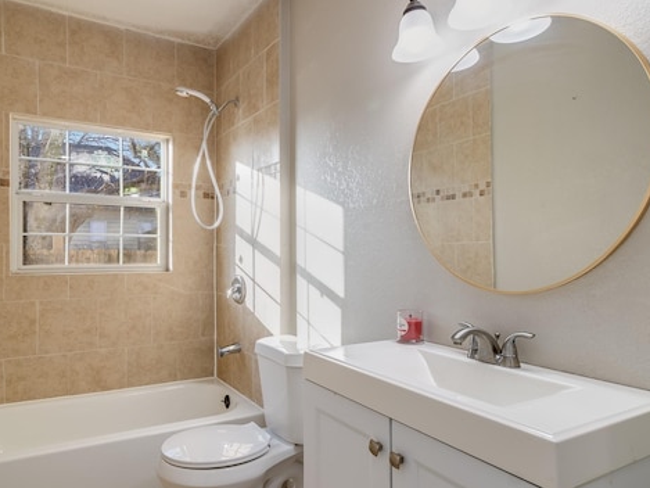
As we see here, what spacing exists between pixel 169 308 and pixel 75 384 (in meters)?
0.68

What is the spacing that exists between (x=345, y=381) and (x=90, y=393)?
2046 millimetres

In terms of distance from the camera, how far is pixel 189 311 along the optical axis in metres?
2.90

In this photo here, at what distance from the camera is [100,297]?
102 inches

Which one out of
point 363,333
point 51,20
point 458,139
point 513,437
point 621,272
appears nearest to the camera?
point 513,437

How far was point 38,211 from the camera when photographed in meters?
2.46

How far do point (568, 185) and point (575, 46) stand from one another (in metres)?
0.33

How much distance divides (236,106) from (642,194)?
2.21 metres

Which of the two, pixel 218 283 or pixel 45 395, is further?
pixel 218 283

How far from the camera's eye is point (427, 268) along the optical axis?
1529 millimetres

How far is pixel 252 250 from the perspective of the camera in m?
2.53

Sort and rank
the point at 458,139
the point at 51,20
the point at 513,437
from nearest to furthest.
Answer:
the point at 513,437 < the point at 458,139 < the point at 51,20

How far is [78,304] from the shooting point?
254cm

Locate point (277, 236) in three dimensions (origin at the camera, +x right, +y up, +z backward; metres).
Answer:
(-0.24, 0.04, -2.28)

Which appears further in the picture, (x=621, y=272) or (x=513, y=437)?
(x=621, y=272)

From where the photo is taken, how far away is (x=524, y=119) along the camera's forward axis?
125 centimetres

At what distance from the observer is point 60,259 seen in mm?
2529

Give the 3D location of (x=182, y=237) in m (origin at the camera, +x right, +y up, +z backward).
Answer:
(-0.94, 0.04, -2.88)

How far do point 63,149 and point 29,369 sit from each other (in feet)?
4.18

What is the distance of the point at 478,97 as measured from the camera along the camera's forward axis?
135cm

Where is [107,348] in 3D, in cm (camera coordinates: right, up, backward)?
(-131, -63, -262)

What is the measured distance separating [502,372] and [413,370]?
232 millimetres

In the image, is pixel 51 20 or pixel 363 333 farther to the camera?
pixel 51 20
